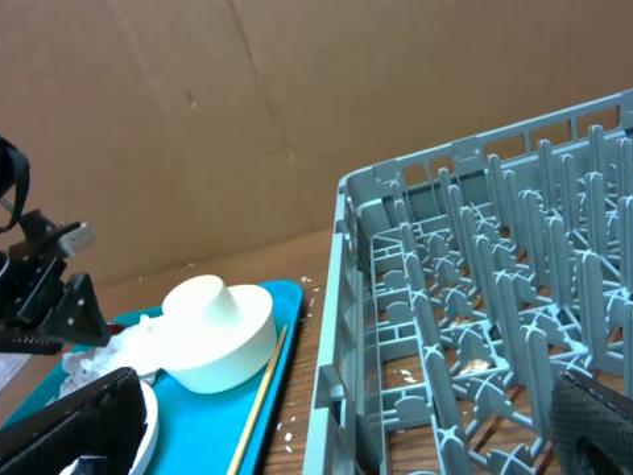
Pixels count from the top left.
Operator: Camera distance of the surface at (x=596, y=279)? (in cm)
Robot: I'd estimate 25.6 centimetres.
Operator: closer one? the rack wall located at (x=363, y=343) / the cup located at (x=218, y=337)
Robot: That would be the rack wall.
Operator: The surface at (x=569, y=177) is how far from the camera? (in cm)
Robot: 40.3 centimetres, roughly.
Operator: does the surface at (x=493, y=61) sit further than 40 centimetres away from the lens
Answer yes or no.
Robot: yes
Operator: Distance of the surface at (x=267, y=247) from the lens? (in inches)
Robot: Roughly 26.2 inches.
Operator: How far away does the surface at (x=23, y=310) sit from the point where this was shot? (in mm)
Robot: Somewhere near 365 millimetres.
